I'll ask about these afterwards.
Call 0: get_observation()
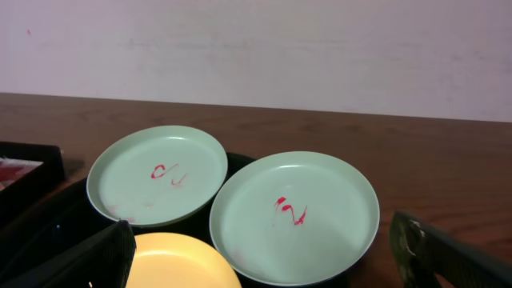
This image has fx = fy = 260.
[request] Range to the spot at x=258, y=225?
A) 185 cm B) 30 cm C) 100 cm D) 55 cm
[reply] B) 30 cm
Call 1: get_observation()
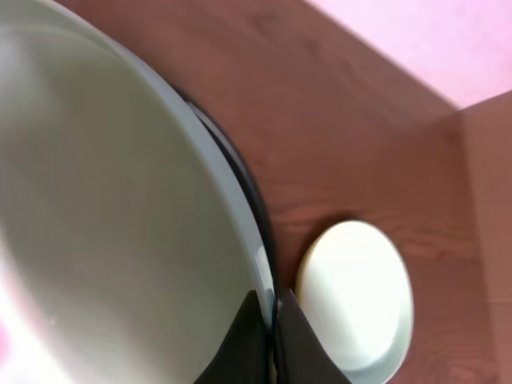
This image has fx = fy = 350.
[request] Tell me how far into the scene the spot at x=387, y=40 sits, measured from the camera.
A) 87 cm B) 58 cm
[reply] B) 58 cm
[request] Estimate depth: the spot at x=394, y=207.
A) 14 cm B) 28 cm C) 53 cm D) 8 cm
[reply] C) 53 cm
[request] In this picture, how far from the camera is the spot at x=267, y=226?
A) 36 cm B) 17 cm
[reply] A) 36 cm
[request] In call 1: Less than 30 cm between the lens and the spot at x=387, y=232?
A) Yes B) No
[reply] B) No
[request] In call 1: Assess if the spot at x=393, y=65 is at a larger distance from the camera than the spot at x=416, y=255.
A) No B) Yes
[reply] B) Yes
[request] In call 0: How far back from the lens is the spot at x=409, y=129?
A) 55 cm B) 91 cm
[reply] A) 55 cm
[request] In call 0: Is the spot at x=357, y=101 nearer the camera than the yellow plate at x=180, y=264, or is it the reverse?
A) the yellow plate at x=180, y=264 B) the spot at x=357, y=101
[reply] A) the yellow plate at x=180, y=264
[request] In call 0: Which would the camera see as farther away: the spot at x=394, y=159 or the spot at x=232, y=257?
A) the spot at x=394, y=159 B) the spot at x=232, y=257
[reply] A) the spot at x=394, y=159
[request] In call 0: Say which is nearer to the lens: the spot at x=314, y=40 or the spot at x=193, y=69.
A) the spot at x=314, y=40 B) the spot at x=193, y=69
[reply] A) the spot at x=314, y=40
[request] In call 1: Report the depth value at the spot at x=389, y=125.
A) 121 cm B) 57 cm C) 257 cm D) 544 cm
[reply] B) 57 cm
